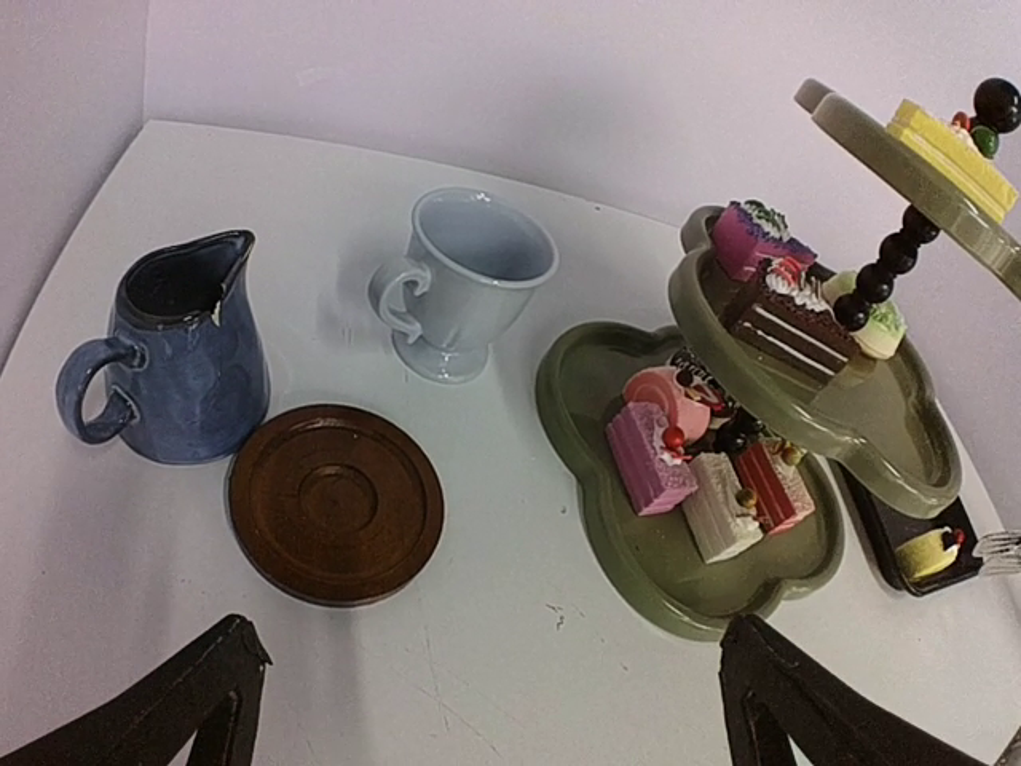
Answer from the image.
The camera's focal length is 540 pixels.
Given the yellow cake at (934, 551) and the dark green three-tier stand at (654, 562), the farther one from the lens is the yellow cake.
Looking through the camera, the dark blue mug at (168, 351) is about 0.20m away.
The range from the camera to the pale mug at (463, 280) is 0.27m.
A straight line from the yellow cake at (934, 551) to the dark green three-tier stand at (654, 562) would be 0.32m long.
